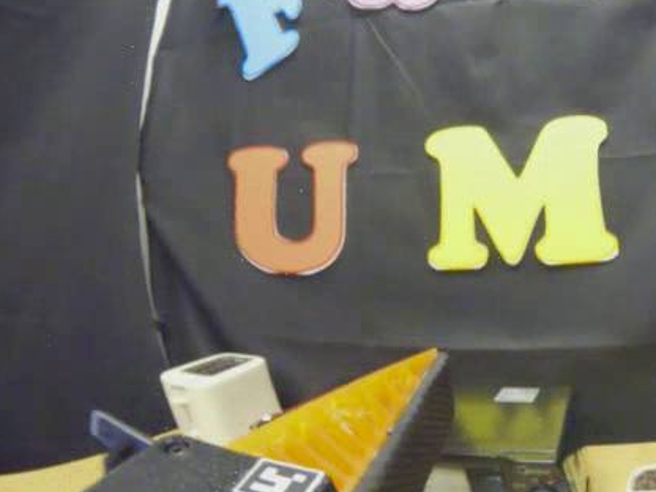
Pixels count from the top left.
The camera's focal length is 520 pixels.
Distance, the point at (268, 352) to the point at (273, 32)? Give it in metres. Tell me briefly. -> Somewhere around 0.794 meters.
Tell me which of the point at (473, 8) and the point at (536, 393) is more distant from the lens. Tell me briefly. -> the point at (473, 8)
which of the point at (273, 32) and the point at (560, 40) does the camera see from farther away
Tell me briefly. -> Probably the point at (273, 32).
Please tell me the depth of the point at (259, 2) as seen from the camera. Give it in metres. Answer in a sentence. -> The point at (259, 2) sits about 1.130 meters away.
What's the length of the vector from the point at (259, 2) to the point at (560, 40)? Give it in metres. Tell me briefly. -> About 0.746 meters apart.
What's the z-distance of the point at (268, 352) from the camera? Give it in metres. Tell me briefly. -> Somewhere near 1.051 meters.
How far into the scene is the point at (543, 298), counting from the camera? Give it in metres. Tell me briefly. -> 0.850 meters, roughly.
